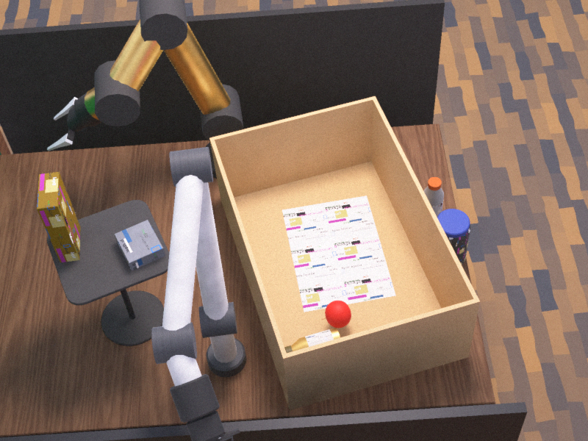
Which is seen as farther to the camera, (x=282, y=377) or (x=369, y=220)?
(x=369, y=220)

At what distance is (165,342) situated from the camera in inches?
61.48

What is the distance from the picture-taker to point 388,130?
2.064 meters

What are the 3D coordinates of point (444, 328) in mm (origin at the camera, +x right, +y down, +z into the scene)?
(300, 216, 1818)

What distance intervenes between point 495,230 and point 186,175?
70.18 inches

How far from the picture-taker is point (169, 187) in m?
2.282

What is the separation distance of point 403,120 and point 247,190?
0.549m

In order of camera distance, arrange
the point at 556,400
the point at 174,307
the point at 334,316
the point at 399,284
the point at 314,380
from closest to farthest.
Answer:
the point at 174,307 < the point at 314,380 < the point at 334,316 < the point at 399,284 < the point at 556,400

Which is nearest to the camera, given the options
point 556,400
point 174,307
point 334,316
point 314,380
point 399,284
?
point 174,307

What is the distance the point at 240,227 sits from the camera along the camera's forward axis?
191.6 cm

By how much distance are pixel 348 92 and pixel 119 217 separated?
818 millimetres

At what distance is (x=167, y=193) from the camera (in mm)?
2271

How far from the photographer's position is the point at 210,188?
2.274 metres

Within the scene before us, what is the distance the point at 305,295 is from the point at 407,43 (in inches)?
28.18

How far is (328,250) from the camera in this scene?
2.135 metres

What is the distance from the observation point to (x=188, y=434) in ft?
5.435

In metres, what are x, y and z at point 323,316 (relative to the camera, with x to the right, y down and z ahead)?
(0.066, 0.213, 2.026)

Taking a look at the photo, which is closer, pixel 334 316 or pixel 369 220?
pixel 334 316

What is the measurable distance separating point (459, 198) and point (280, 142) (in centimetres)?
127.0

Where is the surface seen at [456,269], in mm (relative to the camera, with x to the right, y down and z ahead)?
(327, 99, 1841)

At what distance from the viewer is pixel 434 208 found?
6.903 ft

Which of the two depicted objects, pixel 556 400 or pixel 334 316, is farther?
pixel 556 400

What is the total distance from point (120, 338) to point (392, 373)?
1.979ft
